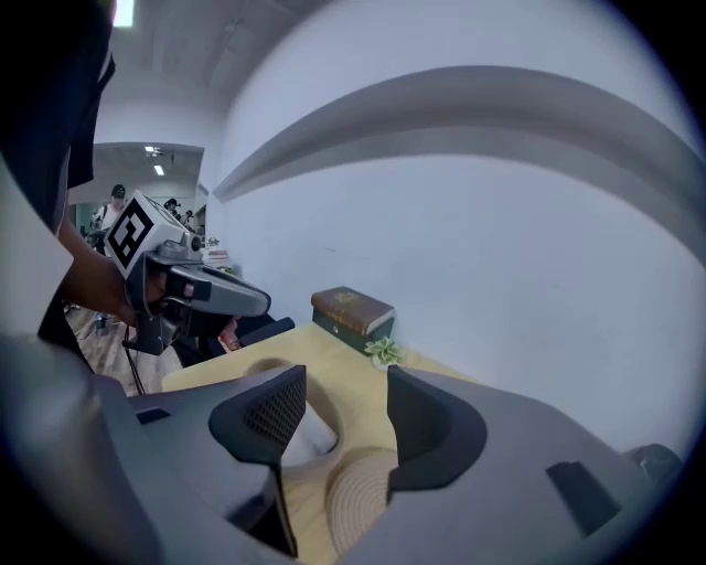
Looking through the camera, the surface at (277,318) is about forty-two inches away.
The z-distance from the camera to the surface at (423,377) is three inches.
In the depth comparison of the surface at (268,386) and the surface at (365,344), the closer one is the surface at (268,386).
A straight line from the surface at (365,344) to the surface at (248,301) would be fourteen inches long.
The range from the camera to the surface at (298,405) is three inches.
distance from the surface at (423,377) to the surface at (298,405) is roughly three inches
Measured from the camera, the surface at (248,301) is six inches away.
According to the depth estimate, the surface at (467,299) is fifteen inches from the camera.
